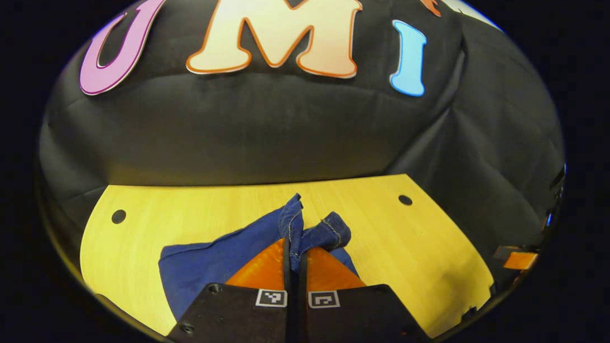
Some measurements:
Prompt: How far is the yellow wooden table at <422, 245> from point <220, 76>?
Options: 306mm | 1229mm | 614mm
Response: 614mm

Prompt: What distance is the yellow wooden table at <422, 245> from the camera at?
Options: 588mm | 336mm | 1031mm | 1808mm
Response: 336mm

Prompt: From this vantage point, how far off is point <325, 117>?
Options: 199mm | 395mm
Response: 395mm

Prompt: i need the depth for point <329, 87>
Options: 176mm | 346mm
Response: 346mm

